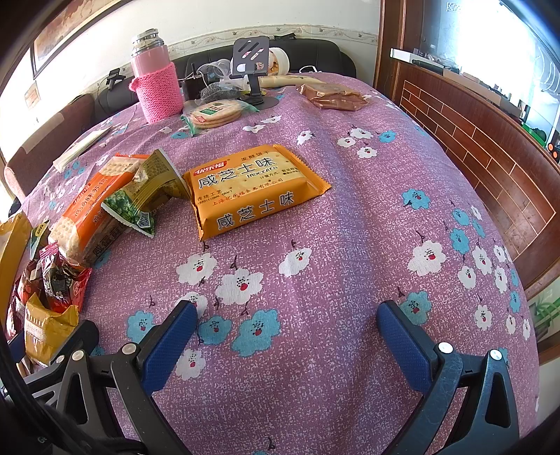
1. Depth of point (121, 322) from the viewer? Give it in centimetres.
10.1cm
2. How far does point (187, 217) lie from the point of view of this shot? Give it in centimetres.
15.0cm
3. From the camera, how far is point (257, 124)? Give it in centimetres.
22.9cm
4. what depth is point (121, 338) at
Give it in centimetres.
9.5cm
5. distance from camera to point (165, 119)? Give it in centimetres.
27.4cm
